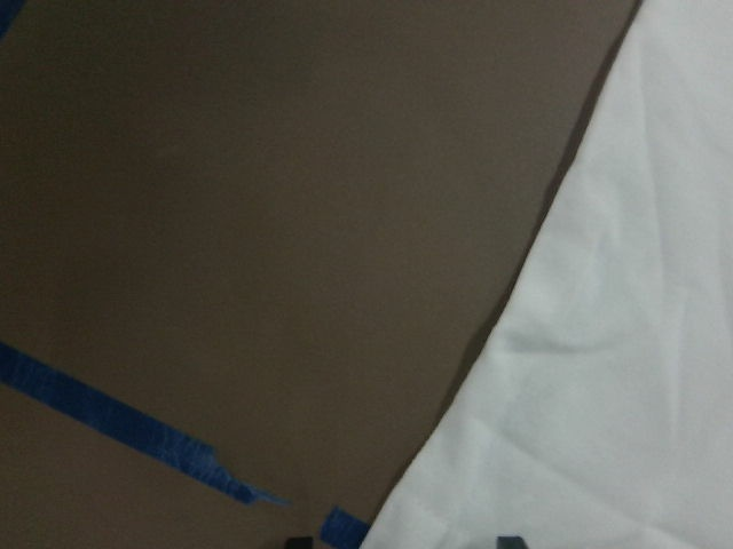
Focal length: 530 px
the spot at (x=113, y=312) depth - 6 inches
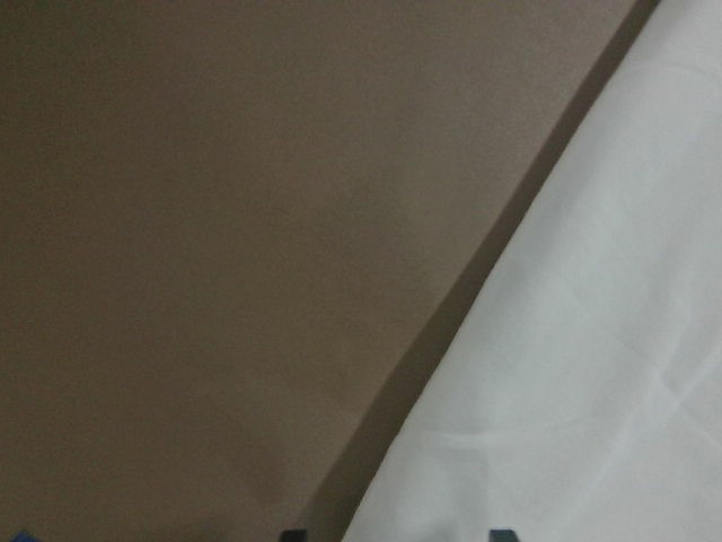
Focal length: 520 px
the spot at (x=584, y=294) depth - 8 inches
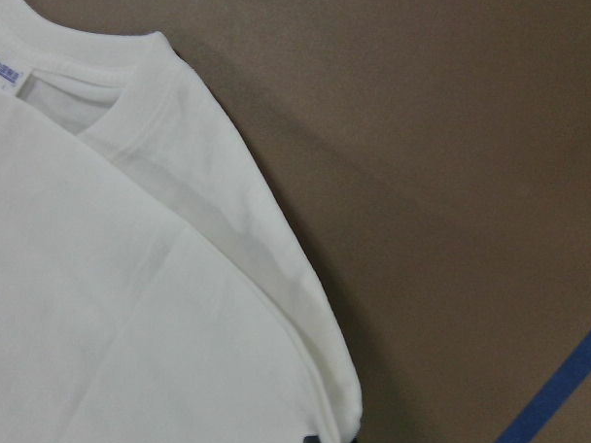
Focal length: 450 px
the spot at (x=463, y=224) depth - 8 inches
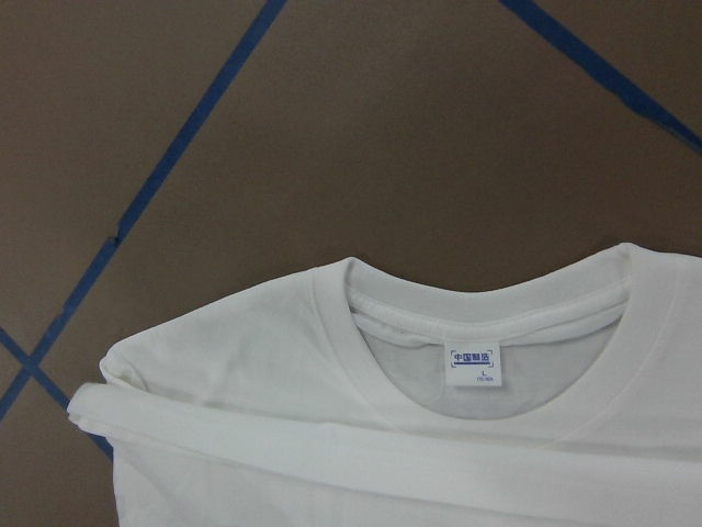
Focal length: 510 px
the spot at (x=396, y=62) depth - 11 inches
